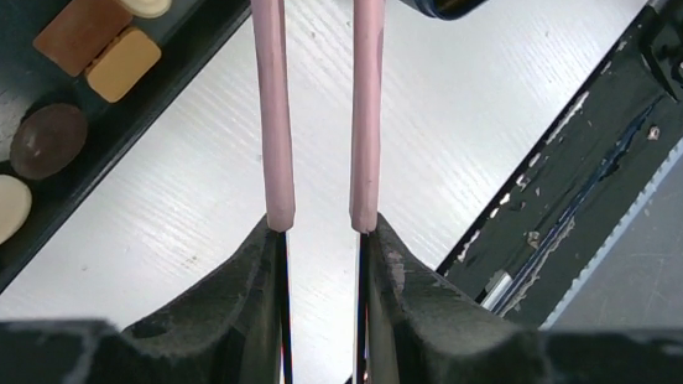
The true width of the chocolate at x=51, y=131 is 1 in.
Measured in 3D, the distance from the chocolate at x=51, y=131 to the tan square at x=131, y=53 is 2 in.
